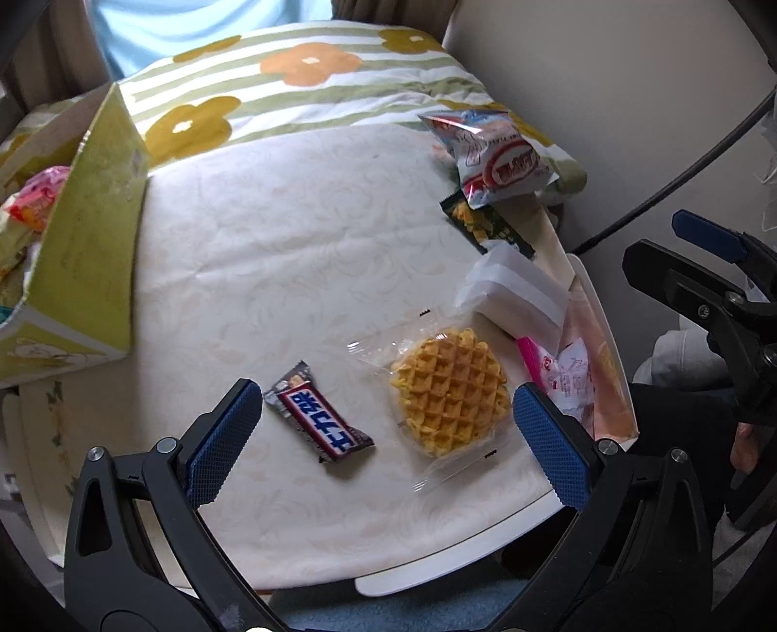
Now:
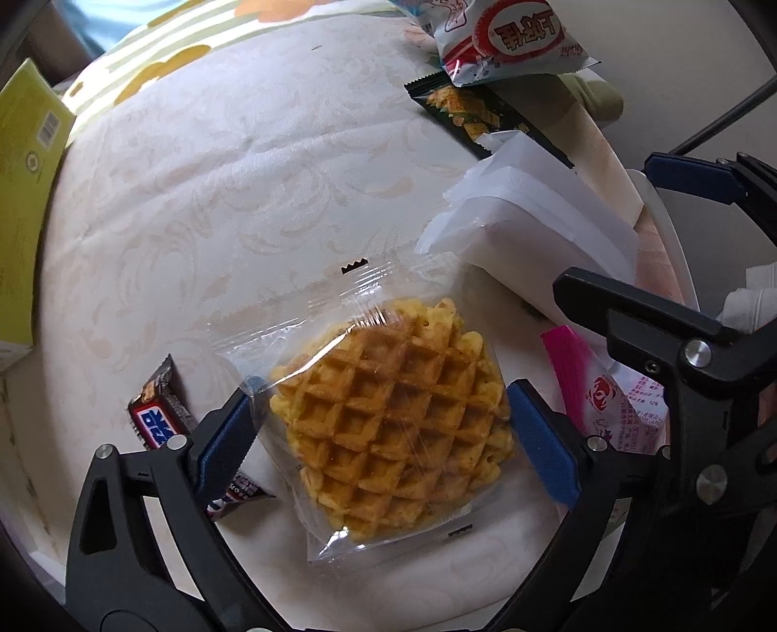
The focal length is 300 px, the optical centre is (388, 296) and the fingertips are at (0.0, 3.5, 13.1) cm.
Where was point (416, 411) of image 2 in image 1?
[464, 376]
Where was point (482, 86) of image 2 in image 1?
[485, 205]
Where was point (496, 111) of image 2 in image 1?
[491, 220]
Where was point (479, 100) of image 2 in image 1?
[481, 212]
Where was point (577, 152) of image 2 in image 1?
[537, 241]
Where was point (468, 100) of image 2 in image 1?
[475, 213]
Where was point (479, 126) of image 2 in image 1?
[481, 232]
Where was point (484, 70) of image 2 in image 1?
[487, 195]
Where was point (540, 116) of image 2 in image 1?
[516, 217]
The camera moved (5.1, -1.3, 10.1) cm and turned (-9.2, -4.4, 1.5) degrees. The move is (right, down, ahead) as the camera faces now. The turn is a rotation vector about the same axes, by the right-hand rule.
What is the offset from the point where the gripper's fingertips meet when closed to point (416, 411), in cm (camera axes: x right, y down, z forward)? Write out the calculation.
Same point in image 1: (464, 376)
Lens distortion: small
Corrected for the turn = (464, 376) rotated by (9.2, 4.4, -1.5) degrees = (488, 325)
Shift in y = 325 − 411 = -86 px
Pixels from centre = 325 − 296 = 29 px
Depth = (focal length × move down − pixels from centre × move ahead) ÷ shift = (300 × (-1.3) − 29 × 10.1) ÷ (-86) = (-390 − 292.9) ÷ (-86) = -682.9 ÷ (-86) = 7.9 cm
Right of the camera ≈ 0.8 cm
Down from the camera ≈ 3.2 cm
From the fingertips = (right, down, depth) − fingertips = (0.8, 3.2, 7.9) − (0.0, 3.5, 13.1) = (0.8, -0.3, -5.2) cm
Is that point where the fingertips would close? maybe
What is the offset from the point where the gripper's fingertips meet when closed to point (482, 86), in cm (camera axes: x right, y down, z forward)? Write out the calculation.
Same point in image 1: (485, 205)
Lens distortion: too large to triangulate
Estimated depth ≈ 12.8 cm
Right of the camera ≈ 5.1 cm
Down from the camera ≈ -11.4 cm
From the fingertips = (right, down, depth) − fingertips = (5.1, -11.4, 12.8) − (0.0, 3.5, 13.1) = (5.1, -14.9, -0.3) cm
Is that point where the fingertips would close? no
